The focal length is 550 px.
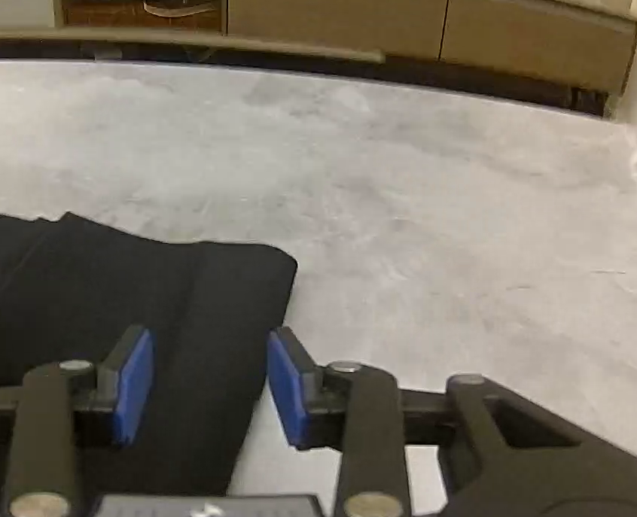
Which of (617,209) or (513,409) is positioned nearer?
(513,409)

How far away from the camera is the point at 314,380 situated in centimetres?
10.3

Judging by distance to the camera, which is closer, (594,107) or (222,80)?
(222,80)

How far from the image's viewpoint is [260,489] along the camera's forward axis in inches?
7.56

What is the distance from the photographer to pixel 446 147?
0.42 meters

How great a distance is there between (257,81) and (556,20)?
1363 millimetres

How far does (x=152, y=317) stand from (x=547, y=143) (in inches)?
14.41

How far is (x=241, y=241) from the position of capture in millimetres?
302

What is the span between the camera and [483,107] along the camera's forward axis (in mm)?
491

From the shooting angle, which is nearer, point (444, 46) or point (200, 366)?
point (200, 366)

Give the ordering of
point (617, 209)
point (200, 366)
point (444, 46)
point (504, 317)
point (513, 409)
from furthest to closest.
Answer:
point (444, 46) > point (617, 209) > point (504, 317) > point (200, 366) > point (513, 409)

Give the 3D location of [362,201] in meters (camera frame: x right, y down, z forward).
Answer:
(0.027, -0.035, 0.345)

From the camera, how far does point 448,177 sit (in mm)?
382

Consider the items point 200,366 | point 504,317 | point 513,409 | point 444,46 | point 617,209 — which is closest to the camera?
point 513,409

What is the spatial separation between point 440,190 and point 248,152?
0.433 ft

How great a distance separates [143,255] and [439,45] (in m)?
1.46

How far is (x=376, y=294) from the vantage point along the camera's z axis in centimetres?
28.2

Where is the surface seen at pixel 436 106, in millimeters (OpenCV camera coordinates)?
(107, -130, 477)

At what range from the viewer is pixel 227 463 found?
191 millimetres

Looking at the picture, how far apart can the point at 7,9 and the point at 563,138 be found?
1.64 m

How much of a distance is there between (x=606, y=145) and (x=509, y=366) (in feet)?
1.04

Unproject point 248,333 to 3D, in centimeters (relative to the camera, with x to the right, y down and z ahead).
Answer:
(-2.9, 3.2, 23.7)

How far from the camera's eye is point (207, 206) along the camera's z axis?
322 millimetres
